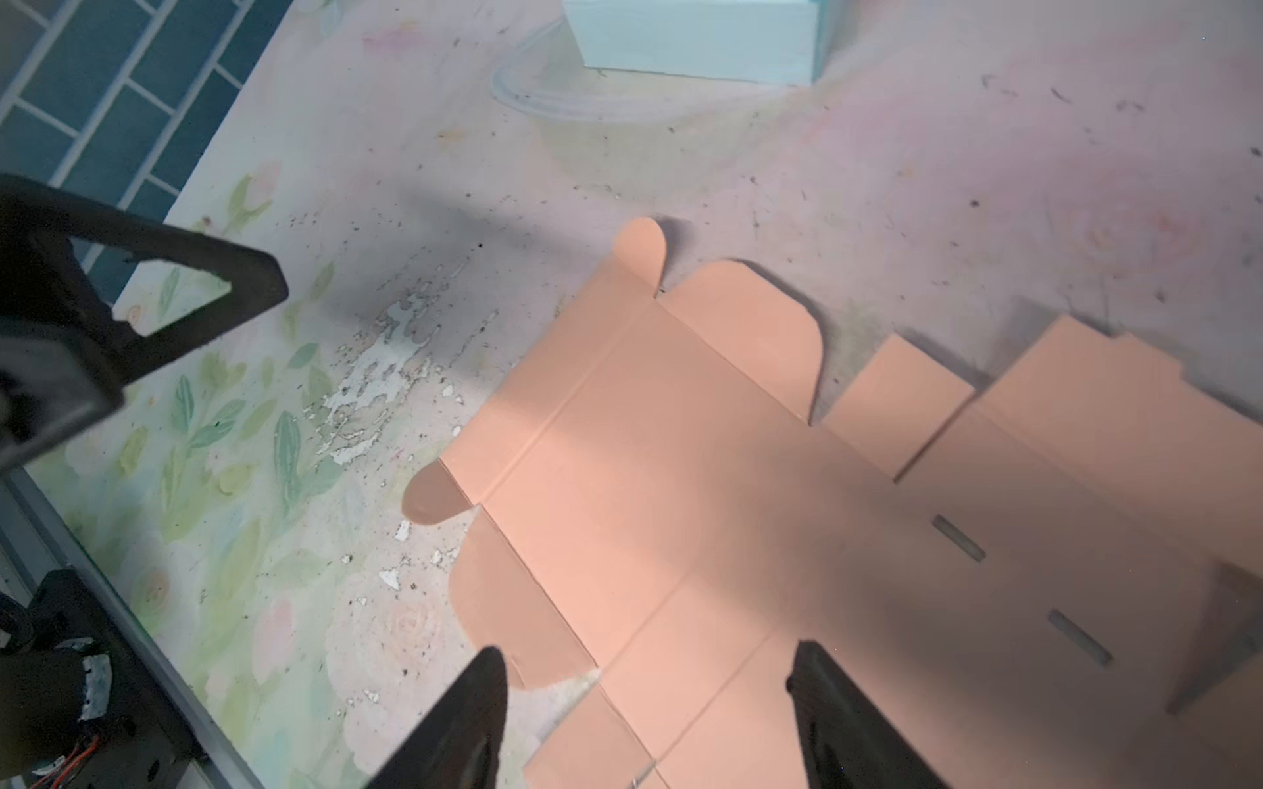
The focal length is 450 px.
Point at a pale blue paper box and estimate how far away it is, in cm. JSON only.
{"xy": [721, 39], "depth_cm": 23.9}
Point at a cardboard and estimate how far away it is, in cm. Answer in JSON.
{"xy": [691, 530], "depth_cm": 20.5}
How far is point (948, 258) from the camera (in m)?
0.200
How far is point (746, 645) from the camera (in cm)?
18.8
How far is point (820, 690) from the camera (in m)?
0.079
